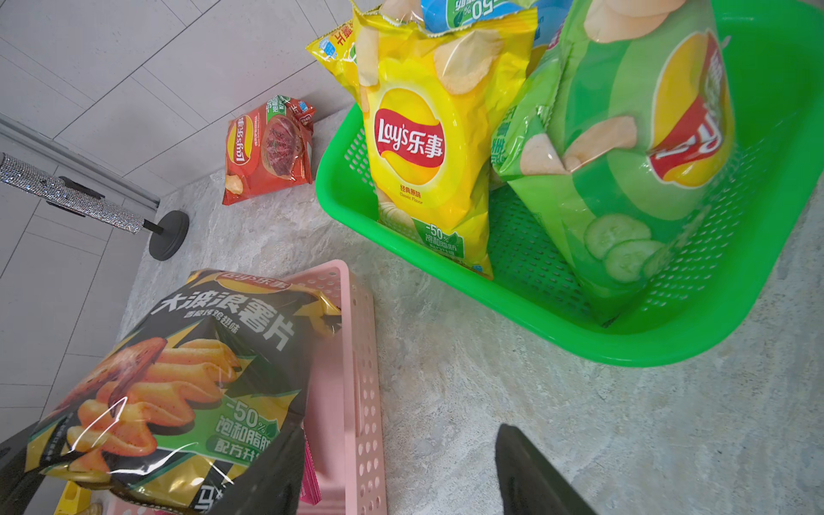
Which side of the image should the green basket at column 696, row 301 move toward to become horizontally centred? left
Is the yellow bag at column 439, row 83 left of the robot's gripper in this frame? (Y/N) N
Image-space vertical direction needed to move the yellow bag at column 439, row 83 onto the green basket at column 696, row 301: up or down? down
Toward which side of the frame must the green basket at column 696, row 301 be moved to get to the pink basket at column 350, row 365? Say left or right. left
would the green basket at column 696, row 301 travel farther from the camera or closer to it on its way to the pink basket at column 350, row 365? farther
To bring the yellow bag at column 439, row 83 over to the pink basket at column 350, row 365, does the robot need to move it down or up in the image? down
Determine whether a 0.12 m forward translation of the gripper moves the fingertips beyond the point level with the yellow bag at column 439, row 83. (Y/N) N
